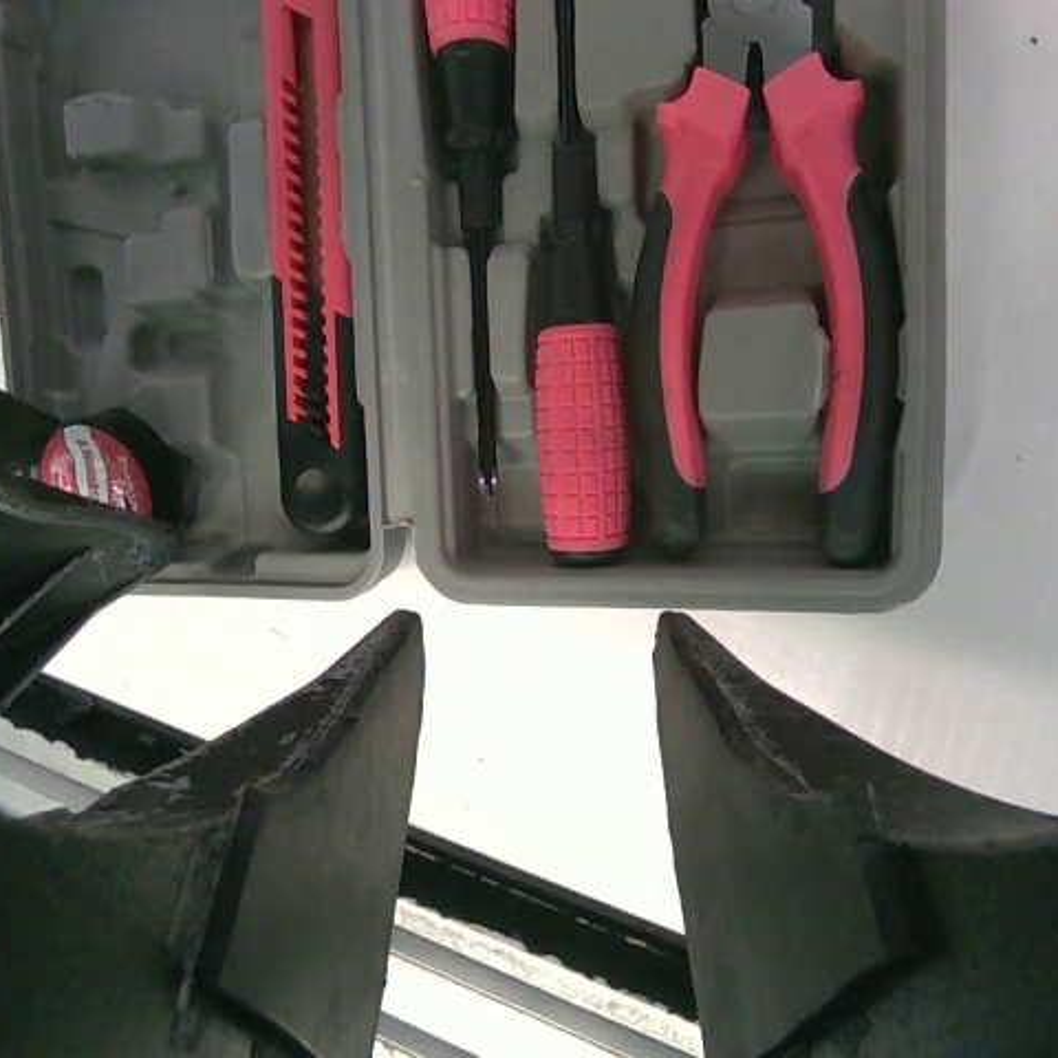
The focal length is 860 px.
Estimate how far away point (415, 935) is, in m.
0.26
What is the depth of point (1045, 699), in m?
0.20
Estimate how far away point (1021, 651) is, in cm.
20.0
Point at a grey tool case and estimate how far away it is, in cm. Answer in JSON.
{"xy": [111, 232], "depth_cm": 25.0}
